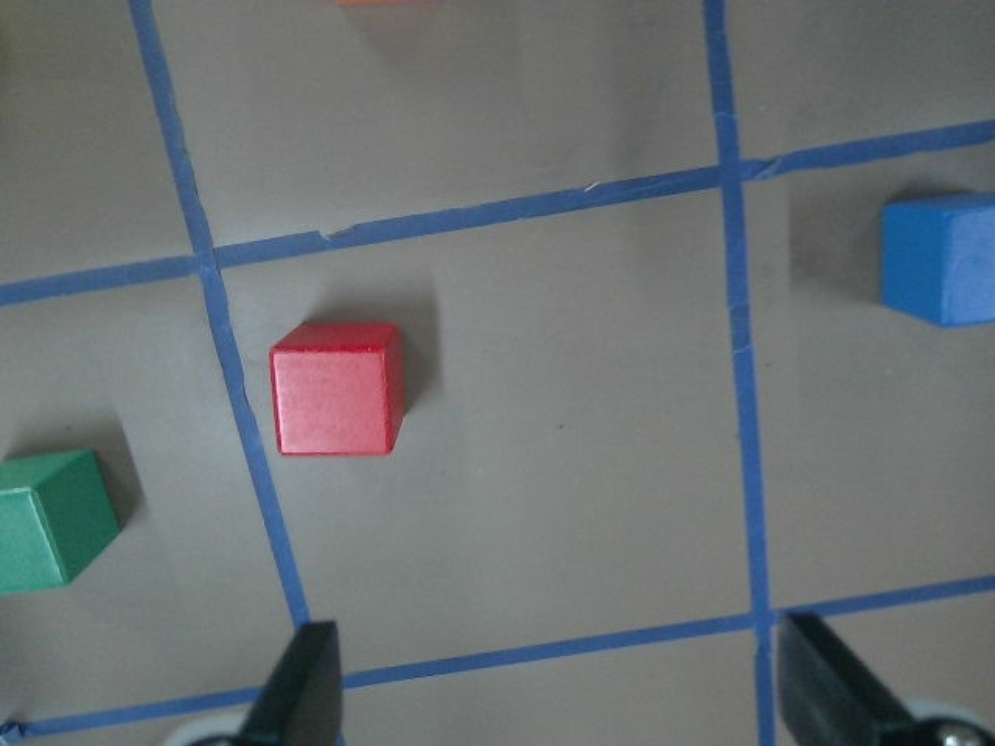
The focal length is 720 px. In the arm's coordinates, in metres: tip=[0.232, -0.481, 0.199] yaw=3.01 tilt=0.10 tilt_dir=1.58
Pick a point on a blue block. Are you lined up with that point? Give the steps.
Blue block: pixel (938, 264)
Spot straight below the gripper: (519, 403)
Error right in the image ≈ 0.174 m
Error up in the image ≈ 0.067 m
Image right, in the arm's axes = (cos(yaw), sin(yaw)) = (cos(3.01), sin(3.01)) = (-0.991, 0.131)
Image up, in the arm's axes = (-sin(yaw), cos(yaw)) = (-0.131, -0.991)
Move = error right * image right + error up * image up = 0.174 * (-0.991, 0.131) + 0.067 * (-0.131, -0.991) = (-0.181, -0.044) m
Target = tip + move = (0.232, -0.481) + (-0.181, -0.044) = (0.051, -0.525) m
Length of the move = sqrt((-0.181)^2 + (-0.044)^2) = 0.186 m
Lined up (within 0.02 m)? 0.186 >= 0.02, so no
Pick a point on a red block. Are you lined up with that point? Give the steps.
Red block: pixel (336, 376)
Spot straight below the gripper: (519, 403)
Error right in the image ≈ -0.077 m
Error up in the image ≈ 0.027 m
Image right, in the arm's axes = (cos(yaw), sin(yaw)) = (cos(3.01), sin(3.01)) = (-0.991, 0.131)
Image up, in the arm's axes = (-sin(yaw), cos(yaw)) = (-0.131, -0.991)
Move = error right * image right + error up * image up = -0.077 * (-0.991, 0.131) + 0.027 * (-0.131, -0.991) = (0.073, -0.037) m
Target = tip + move = (0.232, -0.481) + (0.073, -0.037) = (0.305, -0.518) m
Length of the move = sqrt(0.073^2 + (-0.037)^2) = 0.082 m
Lined up (within 0.02 m)? 0.082 >= 0.02, so no
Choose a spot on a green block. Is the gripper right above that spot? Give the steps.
Green block: pixel (56, 516)
Spot straight below the gripper: (519, 403)
Error right in the image ≈ -0.212 m
Error up in the image ≈ -0.037 m
Image right, in the arm's axes = (cos(yaw), sin(yaw)) = (cos(3.01), sin(3.01)) = (-0.991, 0.131)
Image up, in the arm's axes = (-sin(yaw), cos(yaw)) = (-0.131, -0.991)
Move = error right * image right + error up * image up = -0.212 * (-0.991, 0.131) + (-0.037) * (-0.131, -0.991) = (0.215, 0.009) m
Target = tip + move = (0.232, -0.481) + (0.215, 0.009) = (0.447, -0.472) m
Length of the move = sqrt(0.215^2 + 0.009^2) = 0.215 m
Lined up (within 0.02 m)? 0.215 >= 0.02, so no
